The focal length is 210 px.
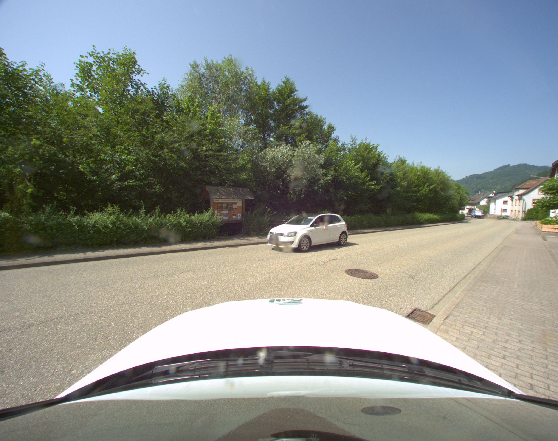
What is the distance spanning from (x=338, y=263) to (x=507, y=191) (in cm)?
10844

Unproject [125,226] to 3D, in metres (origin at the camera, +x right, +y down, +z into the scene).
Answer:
(-5.75, 0.27, 7.64)

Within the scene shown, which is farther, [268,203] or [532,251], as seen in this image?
[268,203]

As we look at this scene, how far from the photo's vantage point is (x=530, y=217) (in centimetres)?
5336

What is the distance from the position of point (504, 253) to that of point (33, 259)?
51.7 ft

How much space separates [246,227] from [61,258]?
24.9 feet

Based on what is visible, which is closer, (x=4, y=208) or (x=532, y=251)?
(x=4, y=208)

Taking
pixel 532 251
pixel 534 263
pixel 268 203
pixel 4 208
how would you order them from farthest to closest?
pixel 268 203
pixel 532 251
pixel 4 208
pixel 534 263

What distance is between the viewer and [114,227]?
7.32 meters

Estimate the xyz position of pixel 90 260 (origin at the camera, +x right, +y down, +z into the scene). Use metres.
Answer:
(-5.56, 1.18, 6.04)

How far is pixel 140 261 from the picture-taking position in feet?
19.6

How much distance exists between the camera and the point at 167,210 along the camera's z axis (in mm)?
10546

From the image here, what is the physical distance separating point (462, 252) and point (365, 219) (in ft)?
32.2

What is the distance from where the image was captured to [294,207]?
1987cm

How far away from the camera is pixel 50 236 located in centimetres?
640

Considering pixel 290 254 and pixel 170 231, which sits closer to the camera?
pixel 290 254

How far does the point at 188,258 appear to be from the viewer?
6.55 meters

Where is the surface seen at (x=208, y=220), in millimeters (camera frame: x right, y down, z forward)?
(-3457, 74, 9638)

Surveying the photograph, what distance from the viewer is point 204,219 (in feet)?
31.5

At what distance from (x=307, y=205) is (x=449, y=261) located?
15.4 metres

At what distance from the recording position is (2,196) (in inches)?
267

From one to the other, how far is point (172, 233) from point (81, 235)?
8.98 ft

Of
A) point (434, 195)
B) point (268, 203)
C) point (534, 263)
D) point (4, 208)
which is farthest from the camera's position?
point (434, 195)
